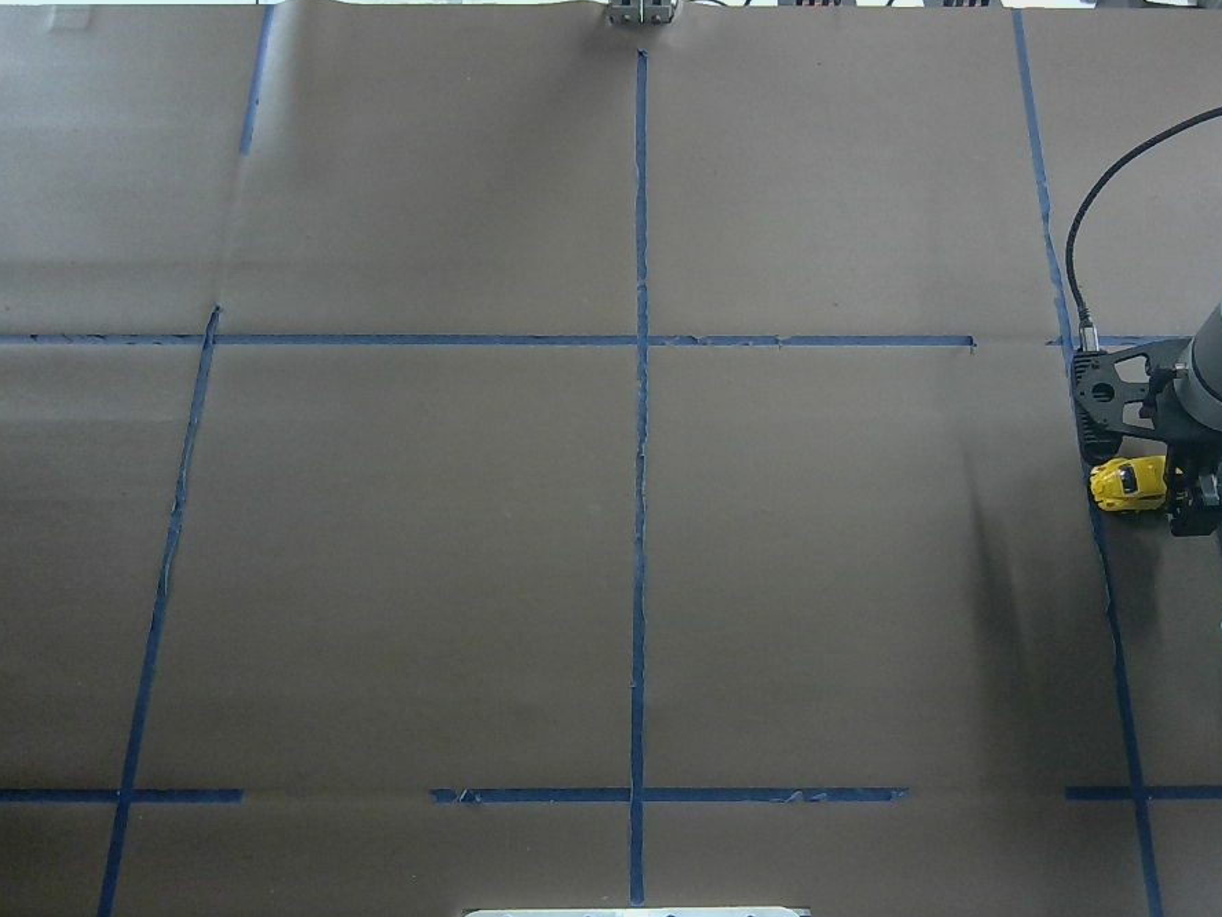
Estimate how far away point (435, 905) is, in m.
0.729
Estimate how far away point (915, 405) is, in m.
0.881
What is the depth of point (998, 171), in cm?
97.1
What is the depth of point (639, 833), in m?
0.747
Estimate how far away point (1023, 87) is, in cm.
100.7
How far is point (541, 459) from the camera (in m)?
0.855
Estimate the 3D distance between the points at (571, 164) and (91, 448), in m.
0.517
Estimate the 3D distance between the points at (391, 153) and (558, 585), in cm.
48.1
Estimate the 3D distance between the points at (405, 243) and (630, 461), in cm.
31.6
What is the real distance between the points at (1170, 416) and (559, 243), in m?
0.556
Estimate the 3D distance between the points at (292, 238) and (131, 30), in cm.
33.2
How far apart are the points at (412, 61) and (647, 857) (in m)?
0.816
